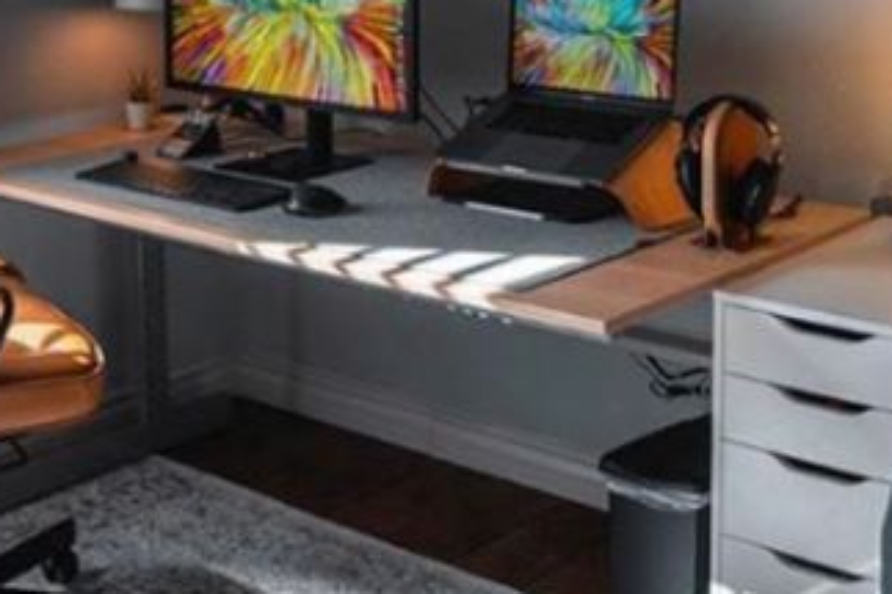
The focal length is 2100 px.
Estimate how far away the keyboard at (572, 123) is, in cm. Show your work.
Edges: (484, 108), (632, 127)
Actual span across the view ≈ 26.4 cm
Span in the image = √((632 − 484)² + (127 − 108)²) = 149 px
Distance from the camera = focal length × actual span ÷ span in the image = 2100 × 26.4 ÷ 149 = 372.1 cm
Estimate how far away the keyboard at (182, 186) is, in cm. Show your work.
Edges: (85, 169), (288, 197)
Actual span across the view ≈ 37.3 cm
Span in the image = √((288 − 85)² + (197 − 169)²) = 205 px
Distance from the camera = focal length × actual span ÷ span in the image = 2100 × 37.3 ÷ 205 = 382.1 cm
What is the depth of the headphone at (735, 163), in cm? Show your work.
Edges: (729, 94), (729, 250)
Actual span across the view ≈ 24.4 cm
Span in the image = 250 − 94 = 156 px
Distance from the camera = focal length × actual span ÷ span in the image = 2100 × 24.4 ÷ 156 = 328.5 cm
